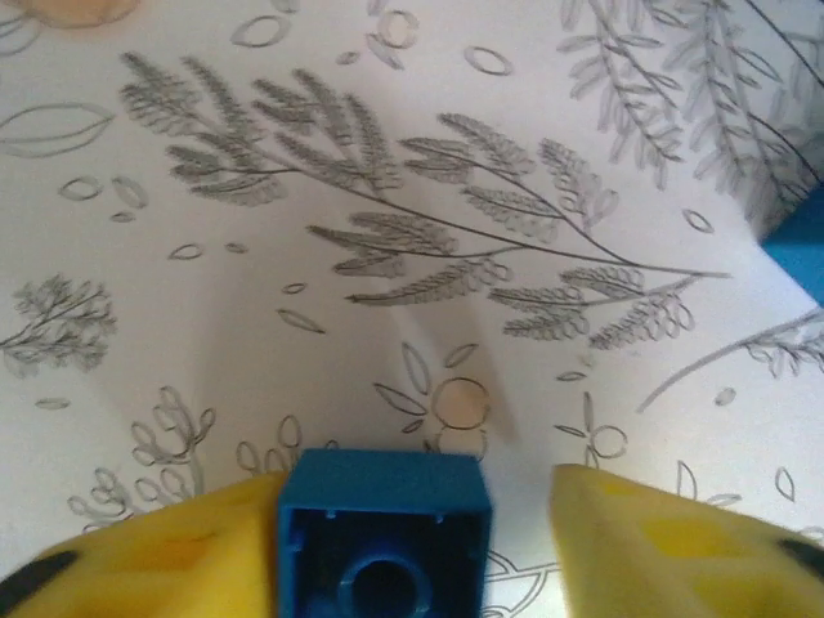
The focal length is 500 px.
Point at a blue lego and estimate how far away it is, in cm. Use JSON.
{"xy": [385, 528], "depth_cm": 7.8}
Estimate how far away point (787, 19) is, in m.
0.087
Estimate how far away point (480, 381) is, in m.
0.094
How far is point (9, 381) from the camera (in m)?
0.093
